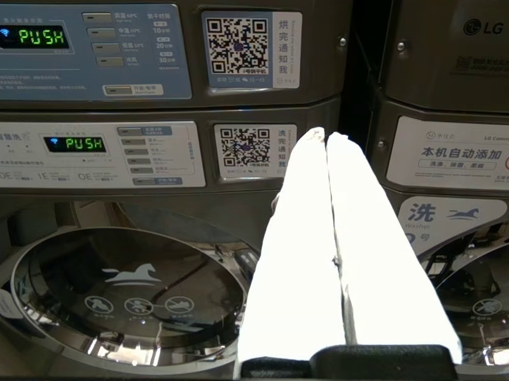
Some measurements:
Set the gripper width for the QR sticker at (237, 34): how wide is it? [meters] Approximately 0.061 meters
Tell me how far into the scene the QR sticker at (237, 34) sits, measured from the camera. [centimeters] Approximately 40.9 centimeters
